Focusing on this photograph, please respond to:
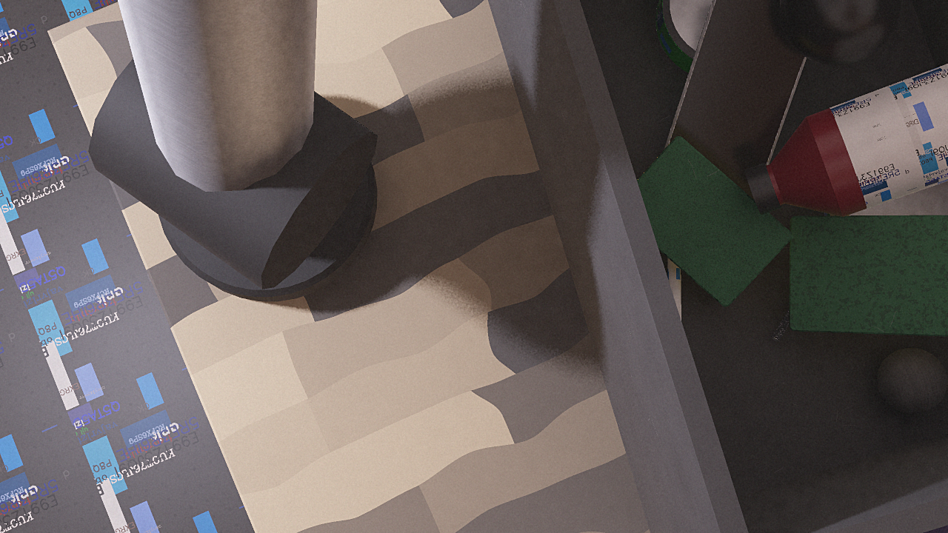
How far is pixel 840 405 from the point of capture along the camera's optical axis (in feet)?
2.445

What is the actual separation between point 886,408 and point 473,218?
11.99 inches

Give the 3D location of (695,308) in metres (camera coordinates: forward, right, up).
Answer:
(0.753, 0.149, -0.028)

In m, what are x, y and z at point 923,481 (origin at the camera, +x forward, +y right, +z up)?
(0.583, 0.235, -0.112)

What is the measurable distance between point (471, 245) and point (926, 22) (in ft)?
1.158

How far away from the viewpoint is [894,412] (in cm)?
74.5

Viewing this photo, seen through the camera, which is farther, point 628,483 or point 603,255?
point 628,483

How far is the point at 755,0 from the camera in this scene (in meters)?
0.719

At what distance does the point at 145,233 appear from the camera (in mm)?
756

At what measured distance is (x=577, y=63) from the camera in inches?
21.67

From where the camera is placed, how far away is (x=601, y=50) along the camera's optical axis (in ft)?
2.552

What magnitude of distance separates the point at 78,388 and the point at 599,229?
3.412 ft

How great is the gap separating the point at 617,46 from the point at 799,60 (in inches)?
4.93

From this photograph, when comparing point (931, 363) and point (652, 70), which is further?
point (652, 70)

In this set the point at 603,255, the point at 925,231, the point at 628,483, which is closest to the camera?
the point at 603,255

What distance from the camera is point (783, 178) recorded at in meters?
0.675

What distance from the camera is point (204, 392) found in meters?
0.741
